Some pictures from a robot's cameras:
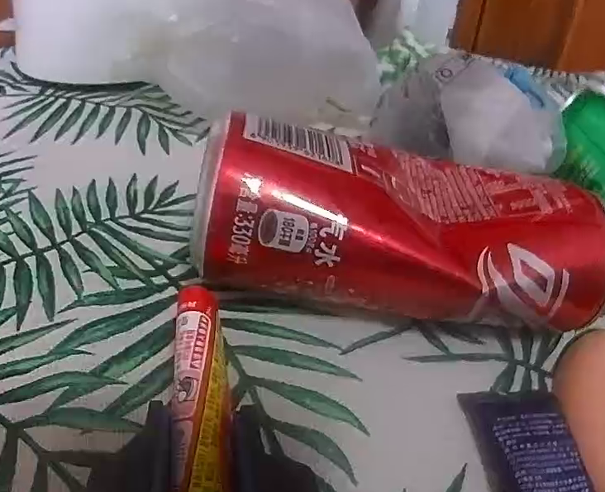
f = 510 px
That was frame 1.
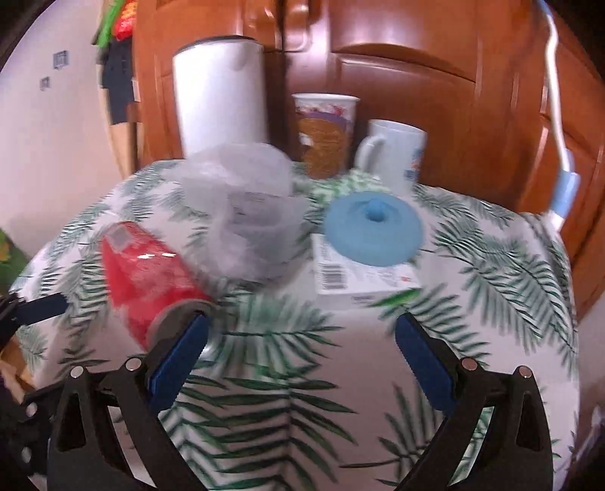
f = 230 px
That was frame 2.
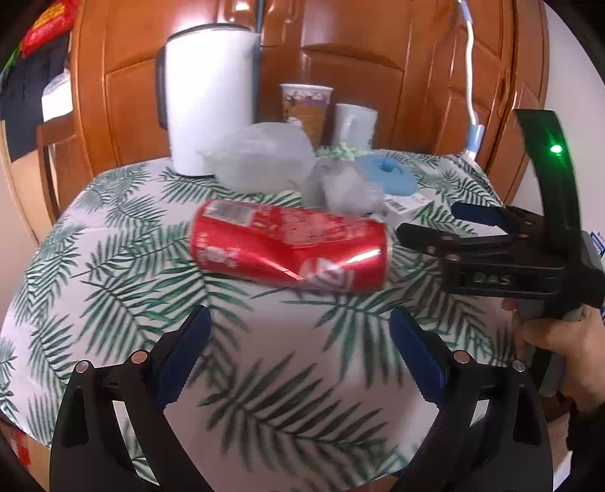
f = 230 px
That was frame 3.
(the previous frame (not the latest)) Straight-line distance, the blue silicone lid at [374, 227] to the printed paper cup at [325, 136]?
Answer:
15.9 cm
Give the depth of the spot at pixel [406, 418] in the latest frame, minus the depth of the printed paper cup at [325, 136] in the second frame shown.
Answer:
-17.4 cm
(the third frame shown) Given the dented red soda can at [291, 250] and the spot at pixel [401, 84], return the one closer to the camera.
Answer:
The dented red soda can at [291, 250]
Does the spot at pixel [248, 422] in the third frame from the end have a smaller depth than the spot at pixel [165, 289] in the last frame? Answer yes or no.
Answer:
Yes
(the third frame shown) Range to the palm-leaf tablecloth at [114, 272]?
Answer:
16.8 cm
